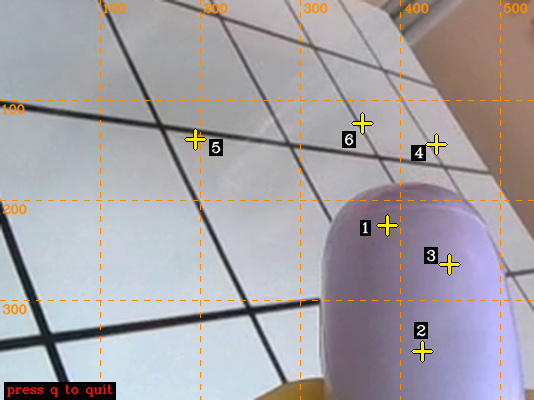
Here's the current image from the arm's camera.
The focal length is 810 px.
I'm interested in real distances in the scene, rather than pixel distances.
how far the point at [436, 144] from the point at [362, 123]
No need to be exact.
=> In the real scene, the point at [436, 144] and the point at [362, 123] are separated by 11 cm, point to point.
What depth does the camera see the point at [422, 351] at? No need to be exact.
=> The estimated depth of the point at [422, 351] from the camera is 7 cm.
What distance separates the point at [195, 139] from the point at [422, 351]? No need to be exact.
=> The real-world distance between the point at [195, 139] and the point at [422, 351] is approximately 34 cm.
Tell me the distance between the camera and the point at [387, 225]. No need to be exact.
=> The point at [387, 225] lies at roughly 8 cm from the camera.
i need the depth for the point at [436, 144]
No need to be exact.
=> The camera's distance to the point at [436, 144] comes out to 65 cm.
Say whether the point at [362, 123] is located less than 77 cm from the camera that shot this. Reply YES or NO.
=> YES
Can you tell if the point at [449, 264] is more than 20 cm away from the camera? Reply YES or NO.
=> NO
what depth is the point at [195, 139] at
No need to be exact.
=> The point at [195, 139] has a depth from the camera of 41 cm.
